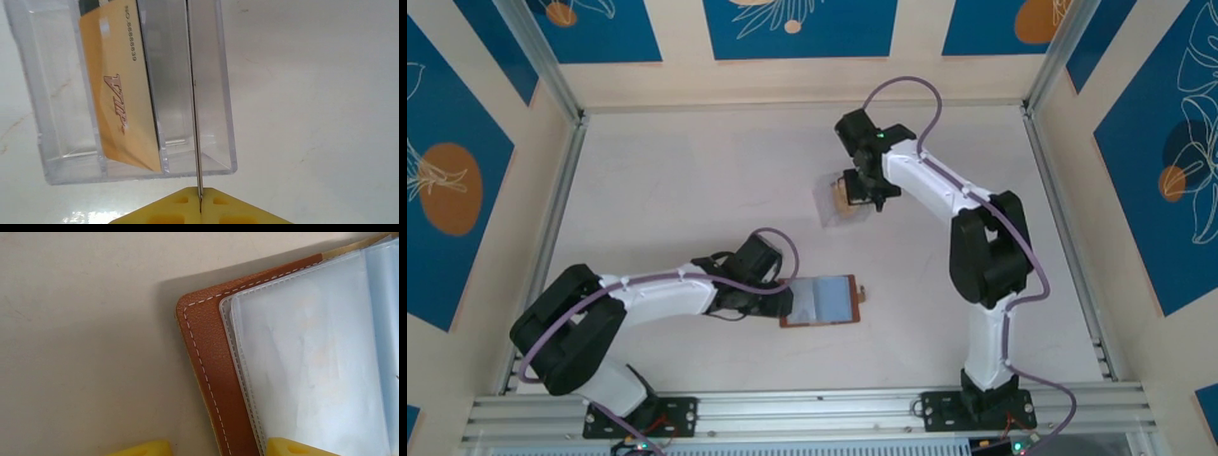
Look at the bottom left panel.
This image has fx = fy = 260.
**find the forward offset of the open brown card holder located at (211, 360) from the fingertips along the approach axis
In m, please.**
0.008 m

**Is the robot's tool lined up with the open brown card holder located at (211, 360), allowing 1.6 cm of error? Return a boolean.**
false

